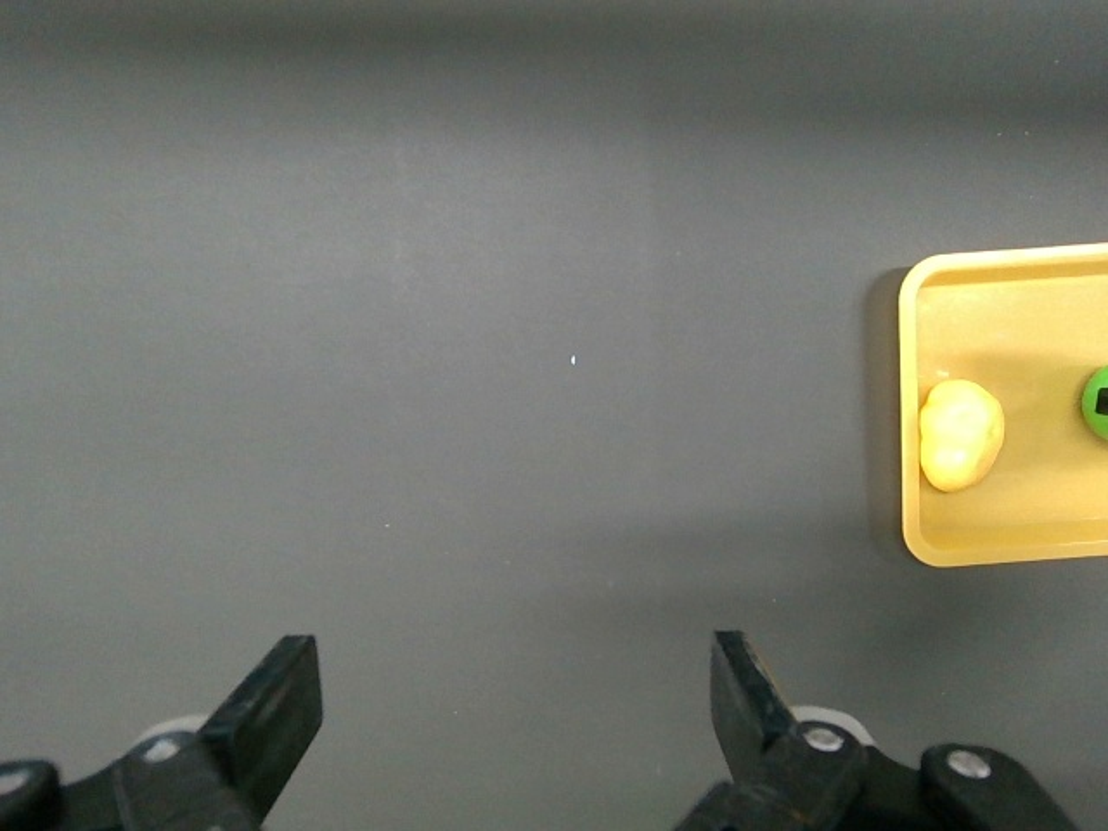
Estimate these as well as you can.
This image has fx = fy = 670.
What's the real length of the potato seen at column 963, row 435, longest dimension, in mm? About 90 millimeters.
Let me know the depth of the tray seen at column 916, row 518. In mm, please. Estimated at 570 millimeters.
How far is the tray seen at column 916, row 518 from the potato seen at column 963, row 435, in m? Around 0.082 meters, point to point.
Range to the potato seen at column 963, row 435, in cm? The depth is 53.4 centimeters.
